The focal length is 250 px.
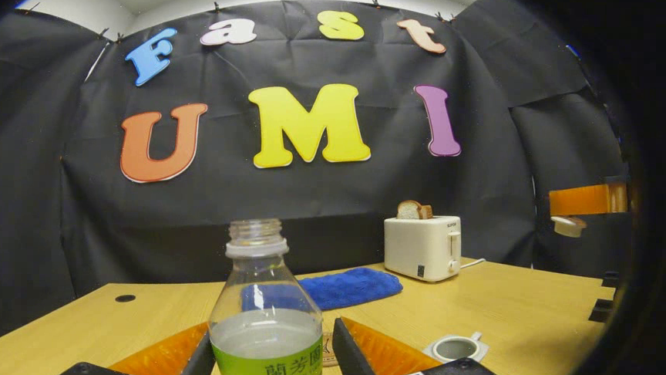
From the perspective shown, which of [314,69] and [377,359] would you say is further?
[314,69]

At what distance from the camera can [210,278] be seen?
1.743ft

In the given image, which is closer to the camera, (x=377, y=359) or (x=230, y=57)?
(x=377, y=359)

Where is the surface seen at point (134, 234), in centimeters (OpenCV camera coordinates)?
(-52.4, 13.0, 48.0)

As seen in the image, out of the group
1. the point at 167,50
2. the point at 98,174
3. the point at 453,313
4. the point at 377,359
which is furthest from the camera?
the point at 167,50

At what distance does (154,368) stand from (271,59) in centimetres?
83.8

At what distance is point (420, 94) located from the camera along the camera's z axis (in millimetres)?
740

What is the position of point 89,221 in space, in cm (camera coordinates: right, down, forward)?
(-71.2, 8.6, 44.5)

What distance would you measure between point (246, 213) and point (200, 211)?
0.118 m

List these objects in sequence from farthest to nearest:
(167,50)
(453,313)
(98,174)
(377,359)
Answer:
(167,50)
(98,174)
(453,313)
(377,359)

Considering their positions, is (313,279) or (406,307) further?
(313,279)

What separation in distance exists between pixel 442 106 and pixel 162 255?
3.320ft

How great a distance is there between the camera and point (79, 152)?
1.475 feet

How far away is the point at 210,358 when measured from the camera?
88mm

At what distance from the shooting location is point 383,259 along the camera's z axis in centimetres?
68.3

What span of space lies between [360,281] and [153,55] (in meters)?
1.079

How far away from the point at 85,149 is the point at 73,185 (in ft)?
0.462

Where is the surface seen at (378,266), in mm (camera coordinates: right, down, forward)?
(138, 244, 649)

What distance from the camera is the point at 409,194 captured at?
700mm

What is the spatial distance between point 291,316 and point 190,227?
0.545m

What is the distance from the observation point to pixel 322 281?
476 millimetres

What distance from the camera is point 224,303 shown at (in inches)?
3.82

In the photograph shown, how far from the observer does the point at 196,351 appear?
81mm
